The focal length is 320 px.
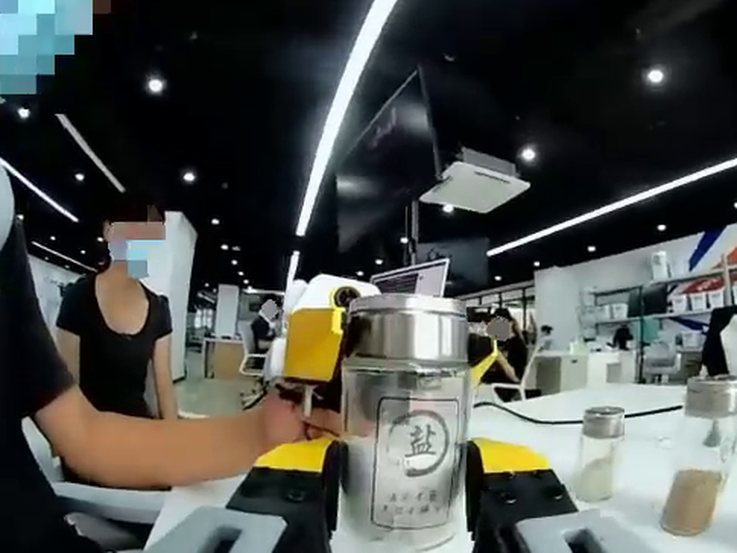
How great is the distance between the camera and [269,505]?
6.1 cm

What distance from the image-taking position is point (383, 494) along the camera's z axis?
3.18 inches

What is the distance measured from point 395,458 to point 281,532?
0.040 meters

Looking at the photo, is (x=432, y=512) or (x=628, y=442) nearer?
(x=432, y=512)

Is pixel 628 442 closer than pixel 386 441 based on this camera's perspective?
No

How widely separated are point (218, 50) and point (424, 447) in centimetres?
262.2

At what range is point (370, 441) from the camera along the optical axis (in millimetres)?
83

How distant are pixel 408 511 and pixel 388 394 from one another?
0.041 m

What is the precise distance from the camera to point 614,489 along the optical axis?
0.173 metres

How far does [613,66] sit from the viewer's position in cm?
139.8

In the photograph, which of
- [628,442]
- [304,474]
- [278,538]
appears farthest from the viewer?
[628,442]

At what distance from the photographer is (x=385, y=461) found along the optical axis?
0.081 meters

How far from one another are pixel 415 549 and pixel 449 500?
2.2cm

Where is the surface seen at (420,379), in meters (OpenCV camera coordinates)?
(0.014, 0.027, 0.082)

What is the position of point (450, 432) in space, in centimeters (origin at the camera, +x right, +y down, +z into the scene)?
(2.3, 4.4, 8.2)

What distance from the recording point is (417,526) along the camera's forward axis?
7.8 cm

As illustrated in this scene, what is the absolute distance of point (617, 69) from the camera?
1.403 meters

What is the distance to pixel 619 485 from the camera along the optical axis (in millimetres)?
179

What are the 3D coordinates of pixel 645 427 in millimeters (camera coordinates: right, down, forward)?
(411, 223, 306)

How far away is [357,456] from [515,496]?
47 mm

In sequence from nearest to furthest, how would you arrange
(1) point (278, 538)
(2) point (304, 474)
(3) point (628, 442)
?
(1) point (278, 538), (2) point (304, 474), (3) point (628, 442)

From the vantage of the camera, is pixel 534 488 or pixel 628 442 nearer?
pixel 534 488
